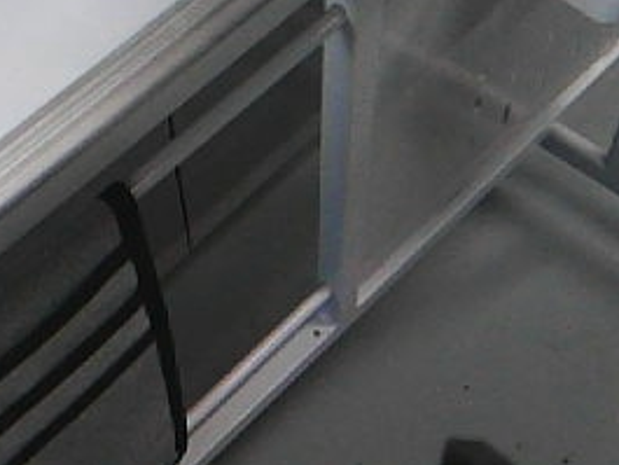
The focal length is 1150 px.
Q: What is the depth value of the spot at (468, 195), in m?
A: around 0.849 meters
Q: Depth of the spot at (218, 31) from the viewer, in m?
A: around 0.384 meters
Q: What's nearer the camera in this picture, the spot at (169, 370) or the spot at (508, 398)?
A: the spot at (169, 370)
